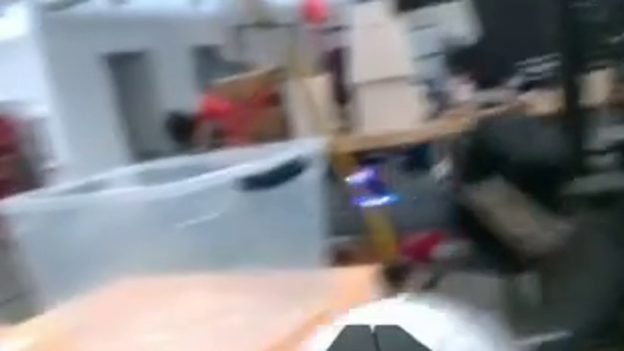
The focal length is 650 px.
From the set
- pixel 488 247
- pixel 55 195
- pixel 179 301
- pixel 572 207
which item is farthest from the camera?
pixel 55 195

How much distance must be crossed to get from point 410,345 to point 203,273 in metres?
0.728

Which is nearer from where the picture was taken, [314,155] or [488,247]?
[488,247]

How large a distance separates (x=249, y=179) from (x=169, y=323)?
22.3 centimetres

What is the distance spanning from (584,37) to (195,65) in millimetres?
5437

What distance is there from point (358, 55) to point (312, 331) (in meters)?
1.686

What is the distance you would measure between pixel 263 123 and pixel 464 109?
31.63 inches

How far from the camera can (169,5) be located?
613.1cm

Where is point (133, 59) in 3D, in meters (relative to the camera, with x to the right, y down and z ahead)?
(-1.636, -1.050, 6.123)

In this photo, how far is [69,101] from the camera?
605.1 centimetres

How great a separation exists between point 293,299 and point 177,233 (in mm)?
225

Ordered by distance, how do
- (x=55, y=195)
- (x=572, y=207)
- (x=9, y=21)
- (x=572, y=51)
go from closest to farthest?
1. (x=572, y=207)
2. (x=55, y=195)
3. (x=572, y=51)
4. (x=9, y=21)

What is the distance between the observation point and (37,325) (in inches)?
48.11

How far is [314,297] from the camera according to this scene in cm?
96.5

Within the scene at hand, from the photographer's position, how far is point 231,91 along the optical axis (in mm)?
2759

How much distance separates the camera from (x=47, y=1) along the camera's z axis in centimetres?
596.9

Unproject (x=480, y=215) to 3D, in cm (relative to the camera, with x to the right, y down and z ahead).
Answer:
(6.6, 1.6, 25.5)

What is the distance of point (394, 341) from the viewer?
92mm

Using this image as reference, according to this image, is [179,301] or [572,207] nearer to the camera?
[572,207]

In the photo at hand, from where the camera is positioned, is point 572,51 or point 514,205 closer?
point 514,205

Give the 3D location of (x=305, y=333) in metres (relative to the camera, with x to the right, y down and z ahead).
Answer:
(-0.009, 0.227, 0.914)

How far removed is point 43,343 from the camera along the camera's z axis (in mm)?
1096

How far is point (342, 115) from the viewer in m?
2.595
